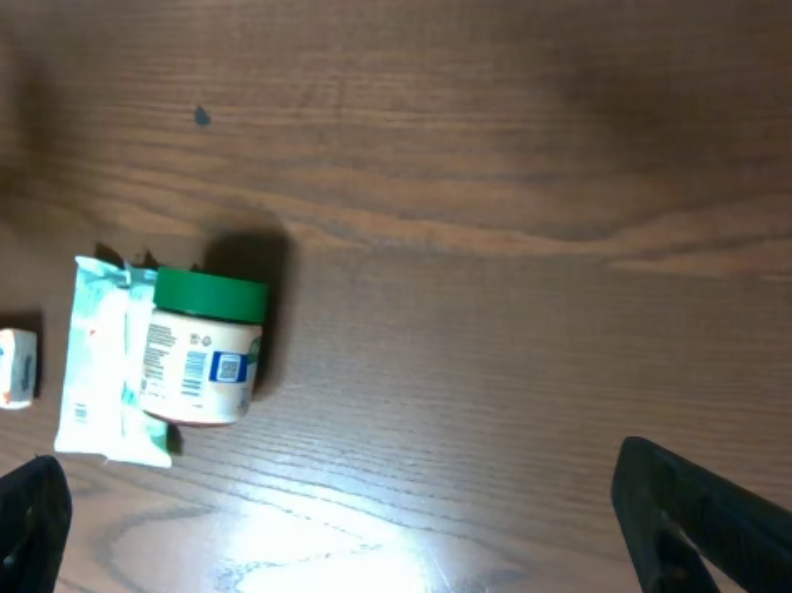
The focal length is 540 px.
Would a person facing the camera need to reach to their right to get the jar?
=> yes
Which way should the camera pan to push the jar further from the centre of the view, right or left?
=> right
